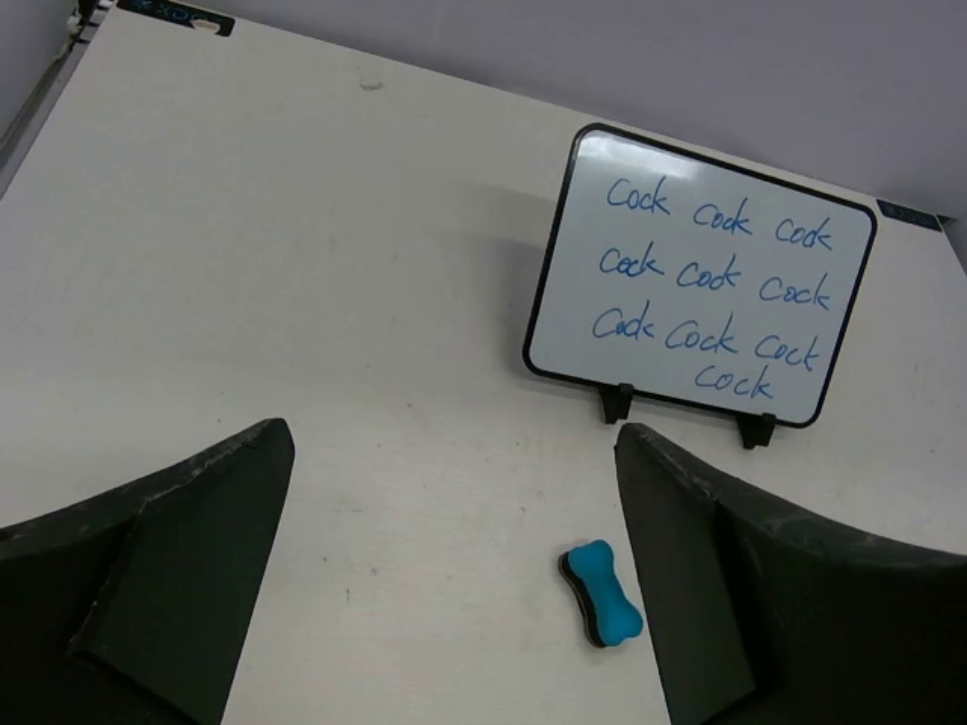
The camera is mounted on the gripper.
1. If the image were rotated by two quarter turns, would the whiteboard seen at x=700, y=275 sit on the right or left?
left
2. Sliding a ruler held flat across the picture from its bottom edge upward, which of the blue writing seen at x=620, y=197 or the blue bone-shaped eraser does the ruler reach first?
the blue bone-shaped eraser
